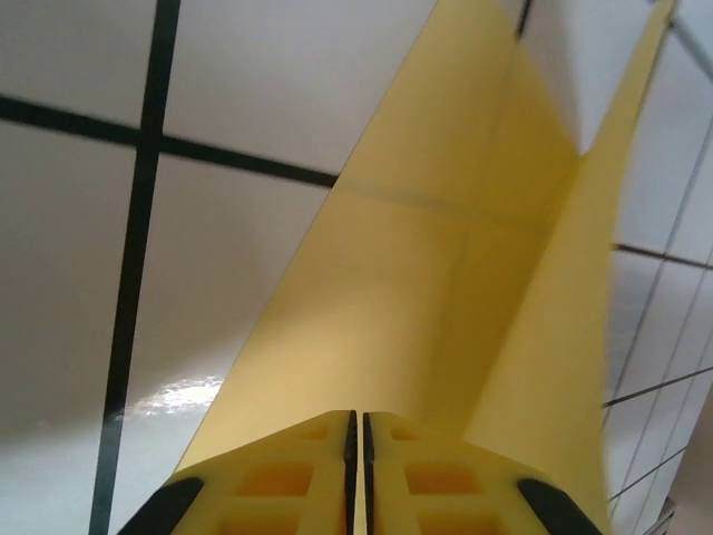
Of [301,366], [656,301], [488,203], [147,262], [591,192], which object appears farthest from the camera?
[656,301]

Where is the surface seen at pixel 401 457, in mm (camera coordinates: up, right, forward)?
(-30, 8, 70)

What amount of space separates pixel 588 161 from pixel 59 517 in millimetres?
208

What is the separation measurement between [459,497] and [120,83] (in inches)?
3.40

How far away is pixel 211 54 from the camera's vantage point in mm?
84

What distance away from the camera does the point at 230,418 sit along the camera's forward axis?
111 mm

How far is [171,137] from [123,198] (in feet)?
0.05

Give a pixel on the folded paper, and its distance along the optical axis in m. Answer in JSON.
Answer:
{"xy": [446, 279], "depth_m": 0.147}

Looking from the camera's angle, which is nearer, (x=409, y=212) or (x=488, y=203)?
(x=409, y=212)

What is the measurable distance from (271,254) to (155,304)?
1.09 inches

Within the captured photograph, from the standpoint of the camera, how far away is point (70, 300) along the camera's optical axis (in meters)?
0.08

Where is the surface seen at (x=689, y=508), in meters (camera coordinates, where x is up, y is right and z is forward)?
(-0.297, 0.416, 0.544)

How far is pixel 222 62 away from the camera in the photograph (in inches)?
3.39

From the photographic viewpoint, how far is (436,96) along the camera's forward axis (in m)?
0.12

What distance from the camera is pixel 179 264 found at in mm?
93

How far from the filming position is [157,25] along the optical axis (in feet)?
0.26

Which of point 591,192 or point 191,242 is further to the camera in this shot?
point 591,192

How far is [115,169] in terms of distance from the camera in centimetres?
8.0
